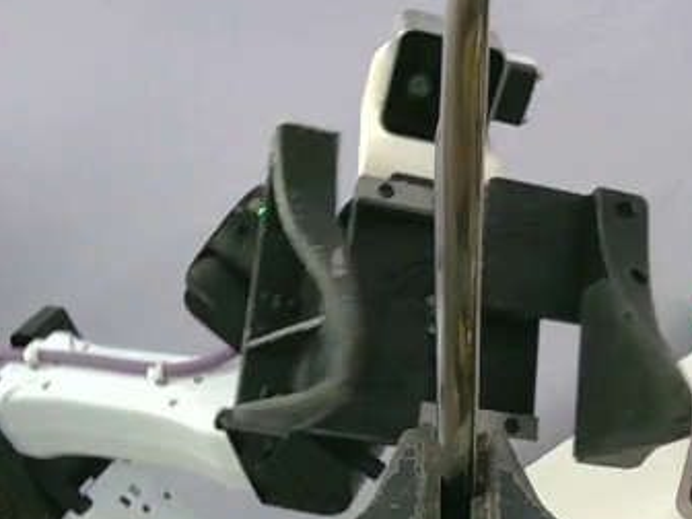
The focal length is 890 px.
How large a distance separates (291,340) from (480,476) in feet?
0.552

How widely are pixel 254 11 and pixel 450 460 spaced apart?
0.740 m

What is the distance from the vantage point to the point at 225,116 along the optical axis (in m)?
0.837

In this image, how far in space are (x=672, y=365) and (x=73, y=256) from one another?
0.710 metres

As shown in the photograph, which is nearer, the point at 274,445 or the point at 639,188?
the point at 274,445

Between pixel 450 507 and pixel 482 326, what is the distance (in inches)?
8.31

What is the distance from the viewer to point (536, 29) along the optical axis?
2.718 feet

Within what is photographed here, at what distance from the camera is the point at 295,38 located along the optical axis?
2.695ft

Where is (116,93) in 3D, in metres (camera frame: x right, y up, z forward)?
(-0.196, 0.142, 0.829)

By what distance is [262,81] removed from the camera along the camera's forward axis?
83.1 centimetres

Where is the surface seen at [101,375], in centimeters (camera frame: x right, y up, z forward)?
(-13.4, -6.6, 51.7)

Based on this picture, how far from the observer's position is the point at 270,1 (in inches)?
31.97

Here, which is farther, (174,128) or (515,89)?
(174,128)

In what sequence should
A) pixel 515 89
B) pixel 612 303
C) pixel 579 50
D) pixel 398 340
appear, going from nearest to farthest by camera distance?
pixel 612 303, pixel 398 340, pixel 515 89, pixel 579 50

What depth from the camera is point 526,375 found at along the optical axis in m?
0.315

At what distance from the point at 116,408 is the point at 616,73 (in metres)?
0.577

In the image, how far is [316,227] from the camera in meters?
0.276

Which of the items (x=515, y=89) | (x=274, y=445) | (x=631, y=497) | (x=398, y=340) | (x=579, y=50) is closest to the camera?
(x=398, y=340)

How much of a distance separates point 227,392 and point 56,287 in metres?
0.463

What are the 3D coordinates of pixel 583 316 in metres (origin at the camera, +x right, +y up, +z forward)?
(0.083, -0.020, 0.302)

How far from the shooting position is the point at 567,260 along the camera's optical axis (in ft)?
1.045

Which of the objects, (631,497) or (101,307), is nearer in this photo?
(631,497)

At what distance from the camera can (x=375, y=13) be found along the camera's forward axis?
0.818 m
